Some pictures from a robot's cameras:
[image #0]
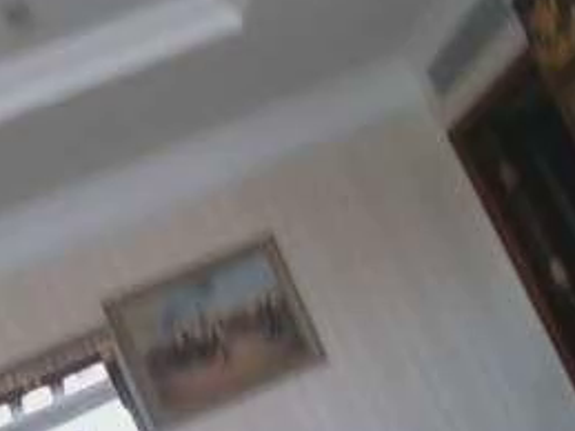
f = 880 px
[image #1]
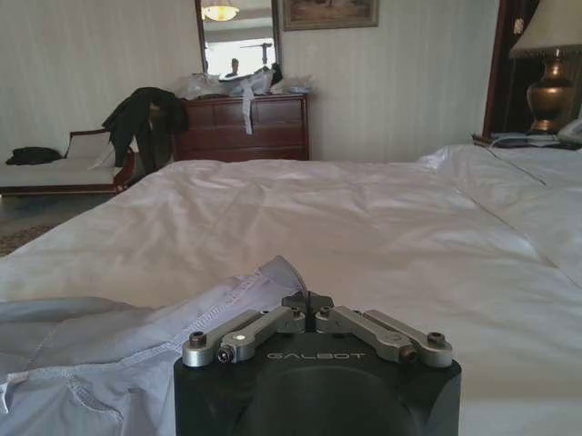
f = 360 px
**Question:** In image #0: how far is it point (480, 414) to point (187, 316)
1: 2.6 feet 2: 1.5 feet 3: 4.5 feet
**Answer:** 3

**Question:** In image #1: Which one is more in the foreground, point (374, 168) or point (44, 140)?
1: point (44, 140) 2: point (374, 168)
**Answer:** 2

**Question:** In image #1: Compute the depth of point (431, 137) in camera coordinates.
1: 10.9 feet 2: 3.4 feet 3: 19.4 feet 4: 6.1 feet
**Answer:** 1

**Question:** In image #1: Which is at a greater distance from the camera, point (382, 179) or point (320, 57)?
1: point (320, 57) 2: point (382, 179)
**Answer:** 1

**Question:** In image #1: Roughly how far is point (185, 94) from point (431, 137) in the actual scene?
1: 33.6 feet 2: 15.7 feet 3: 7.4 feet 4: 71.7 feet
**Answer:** 3

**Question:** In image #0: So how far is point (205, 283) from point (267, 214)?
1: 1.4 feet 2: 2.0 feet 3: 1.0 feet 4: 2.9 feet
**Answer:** 1

